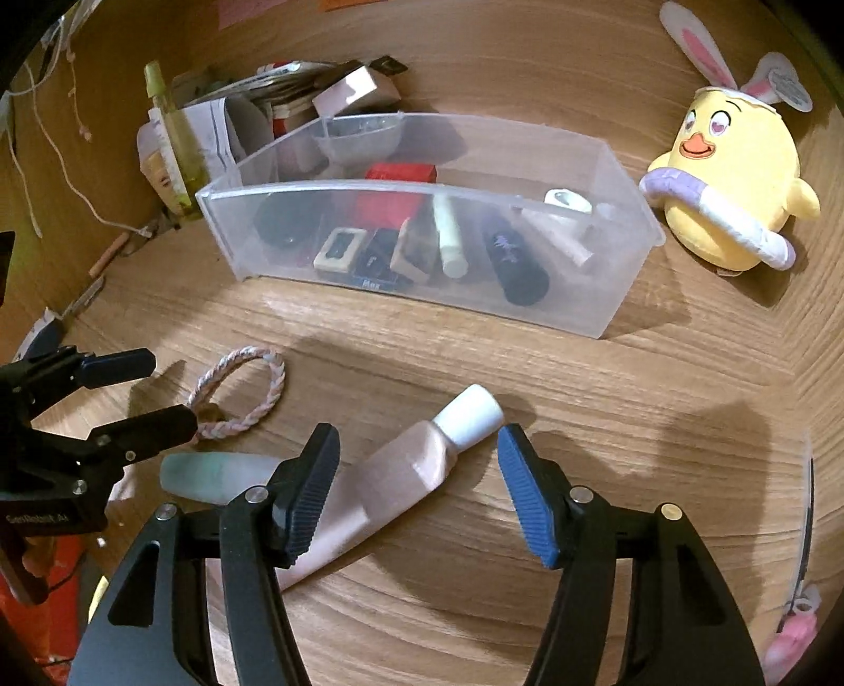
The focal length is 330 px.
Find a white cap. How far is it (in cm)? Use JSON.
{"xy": [473, 415], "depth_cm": 11.9}
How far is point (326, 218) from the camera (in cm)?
15.1
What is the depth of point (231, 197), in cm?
14.9
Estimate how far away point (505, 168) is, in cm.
23.7
